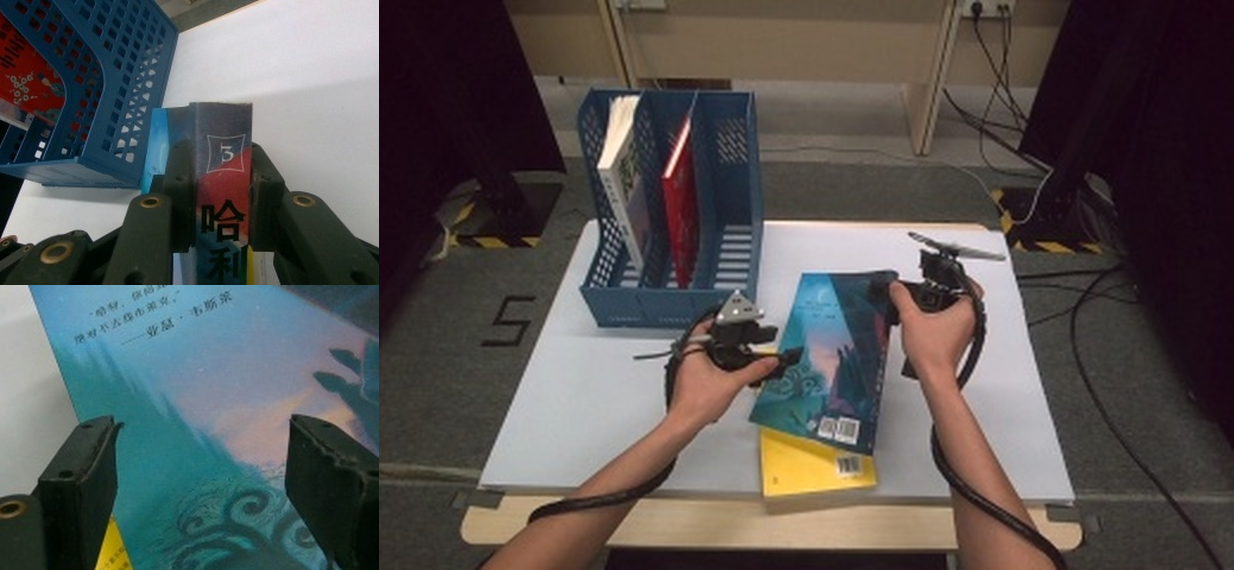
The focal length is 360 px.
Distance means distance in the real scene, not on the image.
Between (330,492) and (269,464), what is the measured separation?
0.07 m

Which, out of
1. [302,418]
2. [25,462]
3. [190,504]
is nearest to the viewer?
[302,418]

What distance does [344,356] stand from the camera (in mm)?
149

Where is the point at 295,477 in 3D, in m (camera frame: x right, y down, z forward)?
(0.028, 0.013, 0.095)

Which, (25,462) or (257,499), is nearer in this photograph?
(257,499)

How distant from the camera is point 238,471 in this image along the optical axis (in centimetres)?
14.7

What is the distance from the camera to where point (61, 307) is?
15.2 centimetres

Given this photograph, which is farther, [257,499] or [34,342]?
[34,342]

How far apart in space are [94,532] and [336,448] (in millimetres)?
56

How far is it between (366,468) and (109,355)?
0.362ft

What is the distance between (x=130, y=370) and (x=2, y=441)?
0.09 m

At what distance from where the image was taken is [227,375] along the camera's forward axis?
0.15m

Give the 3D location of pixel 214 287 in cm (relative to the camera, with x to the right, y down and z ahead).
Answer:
(1.0, -5.9, 15.1)

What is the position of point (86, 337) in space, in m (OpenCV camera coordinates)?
(-0.044, -0.039, 0.151)

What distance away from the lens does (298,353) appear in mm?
150

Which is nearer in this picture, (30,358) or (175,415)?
(175,415)

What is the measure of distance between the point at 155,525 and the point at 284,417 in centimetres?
6.8

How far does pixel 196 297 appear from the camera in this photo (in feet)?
0.49

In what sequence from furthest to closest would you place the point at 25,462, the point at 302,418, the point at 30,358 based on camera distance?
1. the point at 30,358
2. the point at 25,462
3. the point at 302,418

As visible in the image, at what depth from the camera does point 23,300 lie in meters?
0.27

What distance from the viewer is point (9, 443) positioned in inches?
7.57

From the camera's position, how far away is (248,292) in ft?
0.50
